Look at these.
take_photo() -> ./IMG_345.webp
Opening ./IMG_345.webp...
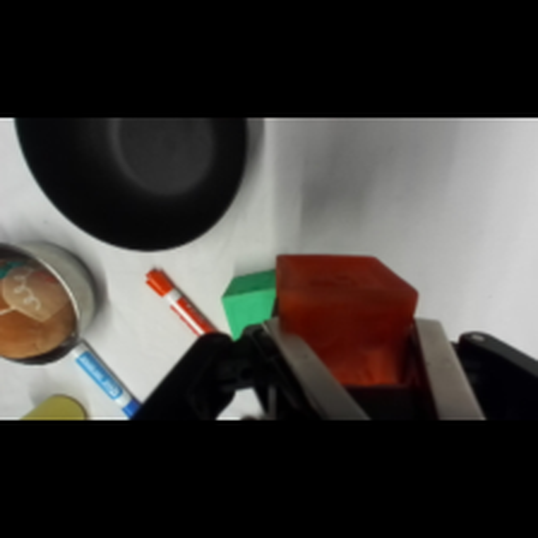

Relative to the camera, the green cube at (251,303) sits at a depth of 257 millimeters.
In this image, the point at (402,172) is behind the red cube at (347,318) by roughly 150 millimeters.
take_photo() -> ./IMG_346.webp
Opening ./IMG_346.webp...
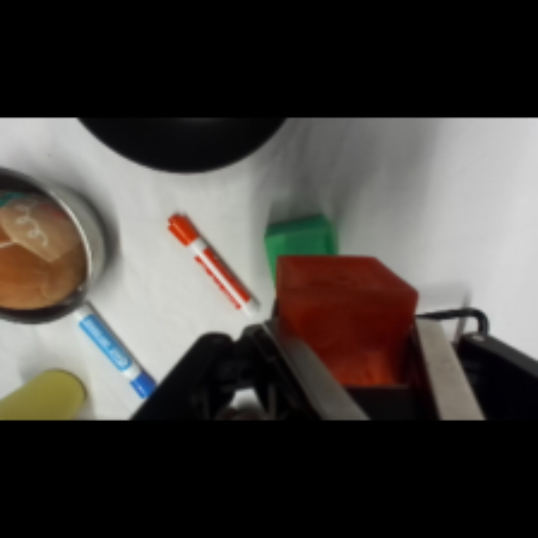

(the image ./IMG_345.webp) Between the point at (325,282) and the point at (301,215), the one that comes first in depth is the point at (325,282).
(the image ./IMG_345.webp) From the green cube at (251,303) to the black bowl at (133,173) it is 167 millimeters.
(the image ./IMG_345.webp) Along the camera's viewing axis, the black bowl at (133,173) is 276 millimeters out.
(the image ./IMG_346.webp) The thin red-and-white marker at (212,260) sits 269 millimeters from the camera.
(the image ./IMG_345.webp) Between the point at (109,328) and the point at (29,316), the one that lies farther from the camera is the point at (109,328).
